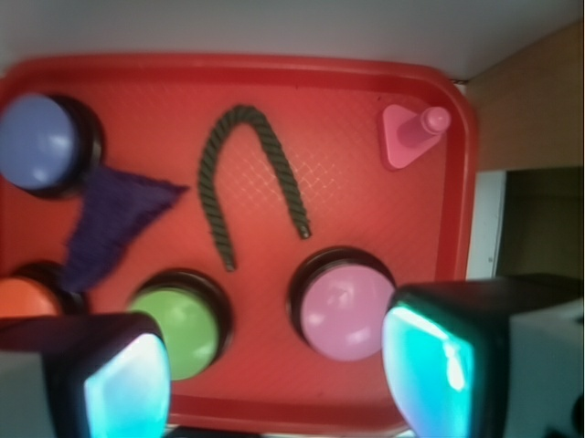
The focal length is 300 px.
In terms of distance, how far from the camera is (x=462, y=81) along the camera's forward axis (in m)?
0.239

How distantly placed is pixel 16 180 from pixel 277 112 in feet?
0.671

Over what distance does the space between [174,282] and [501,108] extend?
0.268 meters

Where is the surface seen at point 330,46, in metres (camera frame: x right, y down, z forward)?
(0.037, -0.125, 0.208)

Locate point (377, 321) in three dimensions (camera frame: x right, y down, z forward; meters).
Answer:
(0.070, 0.070, 0.212)

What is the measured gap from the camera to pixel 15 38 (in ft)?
0.621

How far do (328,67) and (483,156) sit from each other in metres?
0.135

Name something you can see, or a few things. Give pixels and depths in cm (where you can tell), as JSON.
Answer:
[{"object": "green button", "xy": [184, 329], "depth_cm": 21.5}, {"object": "dark green twisted rope", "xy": [207, 178]}]

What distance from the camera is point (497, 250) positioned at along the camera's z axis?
25.3 cm

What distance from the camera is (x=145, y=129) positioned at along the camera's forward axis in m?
0.237

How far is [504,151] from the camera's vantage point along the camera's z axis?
0.200 meters

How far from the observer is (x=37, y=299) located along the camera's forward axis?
215 mm

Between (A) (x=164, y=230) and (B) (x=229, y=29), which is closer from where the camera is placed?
(B) (x=229, y=29)

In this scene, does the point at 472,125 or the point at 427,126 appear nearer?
the point at 427,126

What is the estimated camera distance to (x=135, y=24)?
0.184m

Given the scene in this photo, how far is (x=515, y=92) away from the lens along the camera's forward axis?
187 millimetres

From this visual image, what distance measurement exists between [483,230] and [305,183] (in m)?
0.160
